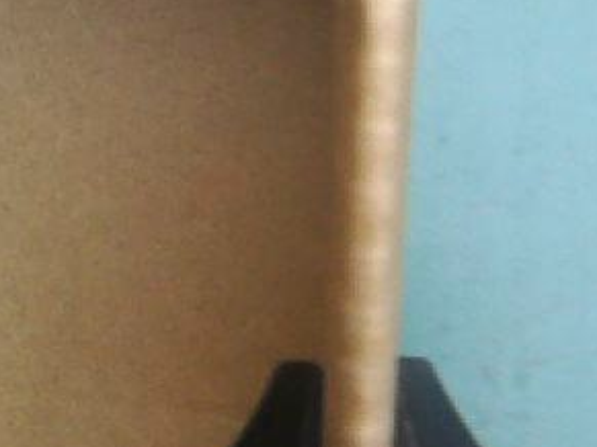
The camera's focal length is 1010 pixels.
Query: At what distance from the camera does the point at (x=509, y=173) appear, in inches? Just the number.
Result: 11.5
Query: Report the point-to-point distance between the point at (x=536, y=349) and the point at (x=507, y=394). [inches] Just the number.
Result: 0.6
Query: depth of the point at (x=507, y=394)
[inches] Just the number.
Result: 11.4
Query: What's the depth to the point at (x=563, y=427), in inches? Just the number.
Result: 11.4
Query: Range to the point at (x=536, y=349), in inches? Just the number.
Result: 11.4
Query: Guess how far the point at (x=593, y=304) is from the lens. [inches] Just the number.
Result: 11.5
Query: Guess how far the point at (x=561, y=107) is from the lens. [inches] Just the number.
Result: 11.5
